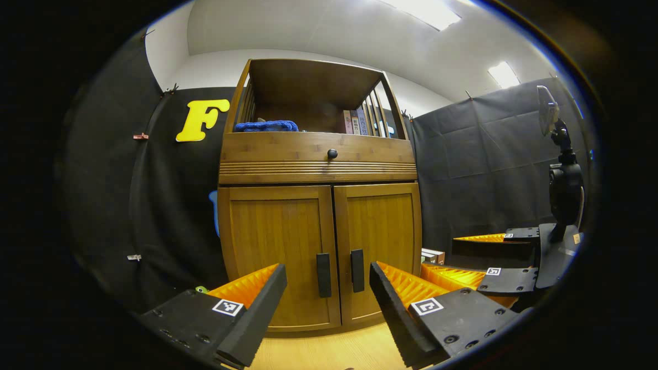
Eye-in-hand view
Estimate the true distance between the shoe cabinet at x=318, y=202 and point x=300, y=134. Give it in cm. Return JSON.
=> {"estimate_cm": 20.6}
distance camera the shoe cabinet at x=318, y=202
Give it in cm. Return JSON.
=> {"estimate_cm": 42.5}
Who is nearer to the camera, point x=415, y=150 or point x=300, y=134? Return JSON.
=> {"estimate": "point x=300, y=134"}
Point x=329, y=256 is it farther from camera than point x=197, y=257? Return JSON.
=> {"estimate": false}
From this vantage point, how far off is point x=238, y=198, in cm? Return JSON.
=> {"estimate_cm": 37.5}
